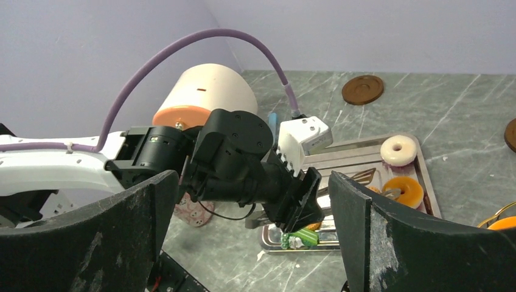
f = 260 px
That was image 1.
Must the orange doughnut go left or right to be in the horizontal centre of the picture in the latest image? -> Left.
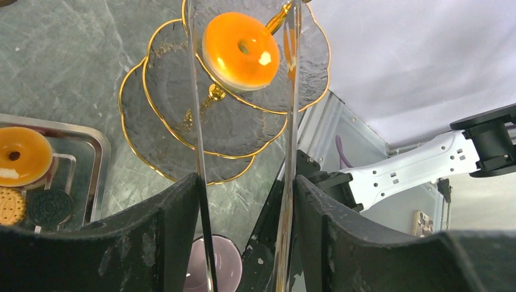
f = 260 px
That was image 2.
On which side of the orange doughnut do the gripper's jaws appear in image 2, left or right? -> Right.
